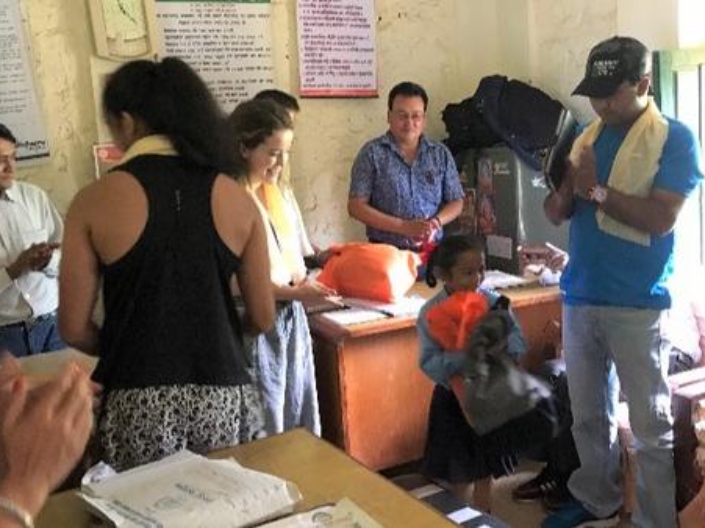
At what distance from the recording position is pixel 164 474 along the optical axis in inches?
52.8

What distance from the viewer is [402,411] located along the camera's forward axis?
10.3ft

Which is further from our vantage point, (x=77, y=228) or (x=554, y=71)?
(x=554, y=71)

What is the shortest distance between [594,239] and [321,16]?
1901 mm

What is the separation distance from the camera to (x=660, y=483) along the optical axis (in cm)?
252

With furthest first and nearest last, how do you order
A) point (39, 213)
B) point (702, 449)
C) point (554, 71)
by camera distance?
point (554, 71), point (39, 213), point (702, 449)

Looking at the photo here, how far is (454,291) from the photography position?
2.41 metres

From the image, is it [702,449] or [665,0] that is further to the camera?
[665,0]

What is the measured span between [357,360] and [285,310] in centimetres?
49

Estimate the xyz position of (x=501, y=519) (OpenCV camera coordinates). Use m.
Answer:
(0.51, 0.88, 2.86)

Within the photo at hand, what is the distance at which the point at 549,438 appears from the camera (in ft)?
7.97

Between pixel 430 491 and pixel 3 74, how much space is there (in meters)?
2.27

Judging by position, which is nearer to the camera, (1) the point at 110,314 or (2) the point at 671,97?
(1) the point at 110,314

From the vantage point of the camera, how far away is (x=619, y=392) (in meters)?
2.83

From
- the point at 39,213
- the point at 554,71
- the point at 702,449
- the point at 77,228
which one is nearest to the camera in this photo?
the point at 77,228

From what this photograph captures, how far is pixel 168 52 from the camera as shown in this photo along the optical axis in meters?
3.52

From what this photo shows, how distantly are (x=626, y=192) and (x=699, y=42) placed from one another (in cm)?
114

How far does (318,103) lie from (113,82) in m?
2.18

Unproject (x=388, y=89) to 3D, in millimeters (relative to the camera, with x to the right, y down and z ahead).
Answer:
(175, -851, 4047)

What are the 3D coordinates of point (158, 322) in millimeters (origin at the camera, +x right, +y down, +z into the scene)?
(-403, 122, 1725)

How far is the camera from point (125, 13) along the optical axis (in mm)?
3405

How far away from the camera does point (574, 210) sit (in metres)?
2.60

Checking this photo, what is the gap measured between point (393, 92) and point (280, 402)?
1493mm
